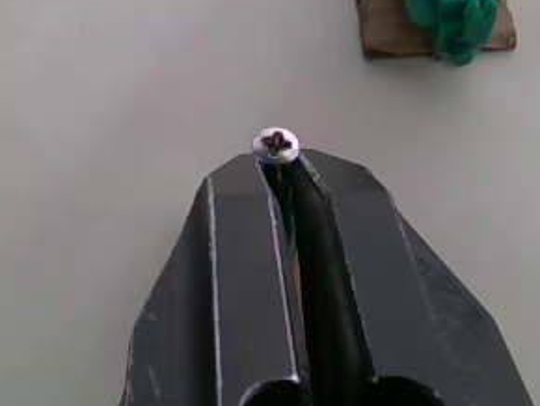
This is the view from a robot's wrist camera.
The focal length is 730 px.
depth from camera for pixel (509,21)
A. 5.3 inches B. 2.3 inches C. 1.5 inches D. 3.5 inches
=> A.
Compare pixel (261,274) with pixel (365,92): which one is closer to the camera?
A. pixel (365,92) B. pixel (261,274)
=> B.
how far apart pixel (261,274) and pixel (509,21)
A. 3.4 inches B. 1.6 inches C. 0.7 inches
=> A.
Nearer to camera: pixel (457,110), or pixel (239,216)?
A. pixel (457,110) B. pixel (239,216)
=> B.
is the camera less than 3 inches away from pixel (522,62)
A. Yes B. No
=> B.
So how far away from us is pixel (378,53) in this picture?
A. 5.3 inches B. 1.5 inches C. 2.9 inches
=> A.
How far are pixel (365,92) and pixel (239,216) from each other?
A. 2.5 inches B. 4.8 inches C. 0.7 inches D. 1.3 inches
=> A.
Estimate, in the real 3D scene, the distance from pixel (457,110) to pixel (378,53). Use inches.
=> 0.7 inches.
